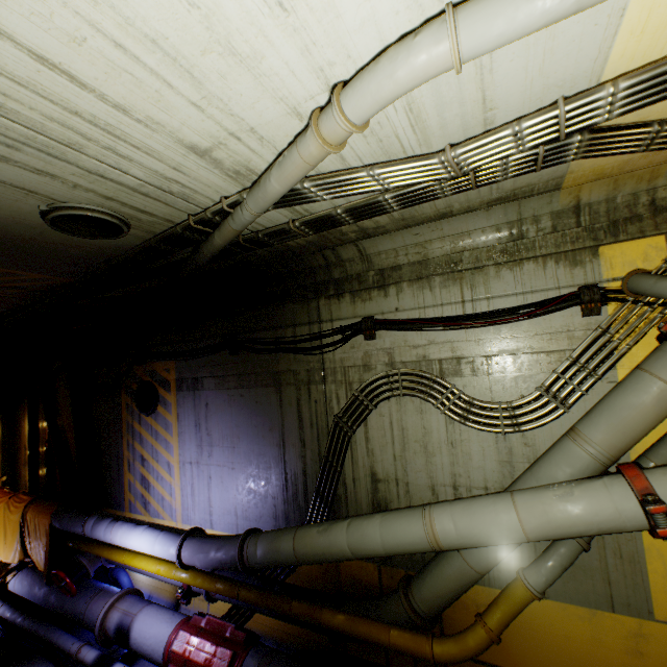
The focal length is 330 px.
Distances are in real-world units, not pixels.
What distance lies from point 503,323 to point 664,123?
8.18ft

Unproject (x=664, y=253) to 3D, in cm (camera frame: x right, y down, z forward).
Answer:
(394, -95, 397)

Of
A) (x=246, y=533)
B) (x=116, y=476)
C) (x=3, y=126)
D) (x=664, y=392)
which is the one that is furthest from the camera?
(x=116, y=476)

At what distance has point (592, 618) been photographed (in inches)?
163

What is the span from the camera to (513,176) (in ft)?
11.4

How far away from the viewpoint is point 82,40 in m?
1.84

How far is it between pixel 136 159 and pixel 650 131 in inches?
177

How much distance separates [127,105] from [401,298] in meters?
4.11

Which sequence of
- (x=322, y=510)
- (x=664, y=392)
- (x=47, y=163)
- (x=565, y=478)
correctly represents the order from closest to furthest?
(x=47, y=163), (x=664, y=392), (x=565, y=478), (x=322, y=510)

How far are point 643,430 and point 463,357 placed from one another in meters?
2.07

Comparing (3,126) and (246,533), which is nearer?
(3,126)

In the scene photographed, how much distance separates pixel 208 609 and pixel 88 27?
9159mm

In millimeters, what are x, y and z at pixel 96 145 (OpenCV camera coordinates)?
(-1900, -1507, 2672)

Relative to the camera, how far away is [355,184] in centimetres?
332

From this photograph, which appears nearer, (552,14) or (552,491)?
(552,14)

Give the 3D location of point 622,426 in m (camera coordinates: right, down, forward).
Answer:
(3.05, 0.98, 3.51)

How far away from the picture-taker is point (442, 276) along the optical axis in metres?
5.11

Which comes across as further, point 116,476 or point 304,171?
point 116,476

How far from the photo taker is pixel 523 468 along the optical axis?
454 cm

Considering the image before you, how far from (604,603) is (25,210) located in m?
8.11

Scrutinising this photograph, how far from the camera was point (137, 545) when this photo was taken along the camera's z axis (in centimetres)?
626

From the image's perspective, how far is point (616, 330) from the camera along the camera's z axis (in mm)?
4078

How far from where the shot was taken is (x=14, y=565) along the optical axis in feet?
27.7
